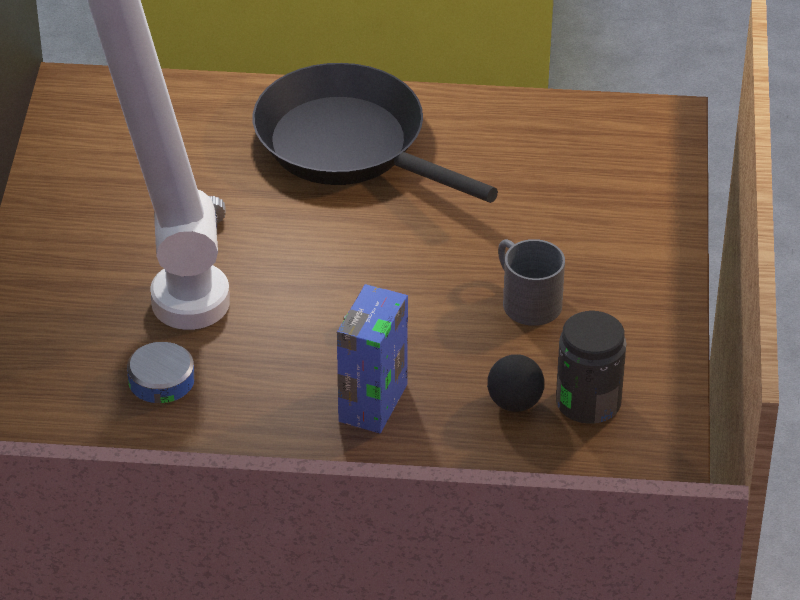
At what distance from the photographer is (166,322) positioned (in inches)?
138.47

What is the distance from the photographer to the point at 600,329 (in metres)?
3.337

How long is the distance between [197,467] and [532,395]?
63.6 centimetres

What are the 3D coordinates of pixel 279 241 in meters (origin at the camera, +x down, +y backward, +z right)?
(-0.079, -3.645, -0.164)

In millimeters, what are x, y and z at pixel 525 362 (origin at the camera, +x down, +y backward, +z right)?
(79, -3376, 158)

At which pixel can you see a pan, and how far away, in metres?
[348, 127], 3.814 metres

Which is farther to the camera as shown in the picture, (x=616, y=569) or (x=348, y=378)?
(x=348, y=378)

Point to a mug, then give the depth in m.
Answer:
[532, 280], 3.471 m

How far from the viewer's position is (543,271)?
11.675 ft

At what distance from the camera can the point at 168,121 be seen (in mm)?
3311

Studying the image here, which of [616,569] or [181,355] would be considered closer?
[616,569]

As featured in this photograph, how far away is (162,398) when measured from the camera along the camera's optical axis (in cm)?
340.9

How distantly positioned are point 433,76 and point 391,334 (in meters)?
1.791

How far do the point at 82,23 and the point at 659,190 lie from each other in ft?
6.018

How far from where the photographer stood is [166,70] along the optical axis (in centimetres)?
391.3

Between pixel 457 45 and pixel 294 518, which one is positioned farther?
pixel 457 45

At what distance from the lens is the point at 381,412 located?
3.361 meters

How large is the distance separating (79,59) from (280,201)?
154.3 cm

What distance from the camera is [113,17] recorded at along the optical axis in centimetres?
317.9
